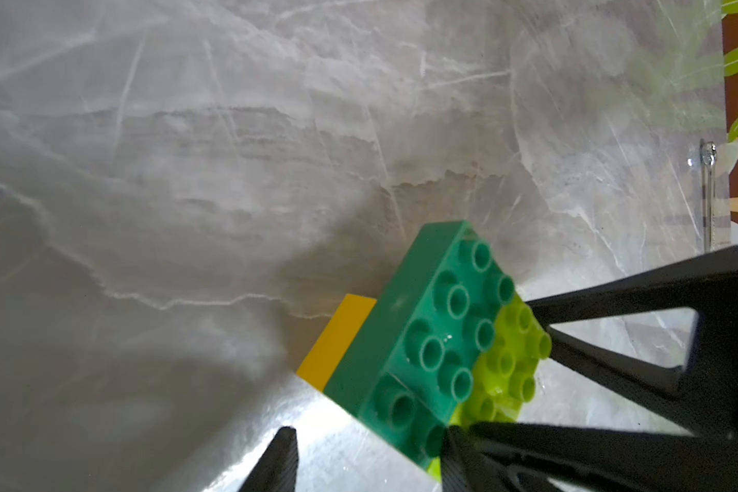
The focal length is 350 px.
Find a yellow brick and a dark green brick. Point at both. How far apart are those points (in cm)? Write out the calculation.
Yellow brick: at (336, 342), depth: about 11.4 cm
Dark green brick: at (431, 342), depth: about 9.8 cm
Difference in the image plane: about 2.9 cm
Depth difference = 11.4 - 9.8 = 1.6 cm
Straight-line distance = sqrt(difference in the image plane^2 + depth difference^2) = sqrt(2.9^2 + 1.6^2) = 3.3 cm
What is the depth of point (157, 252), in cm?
9.5
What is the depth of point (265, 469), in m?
0.08
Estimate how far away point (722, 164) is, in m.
0.44
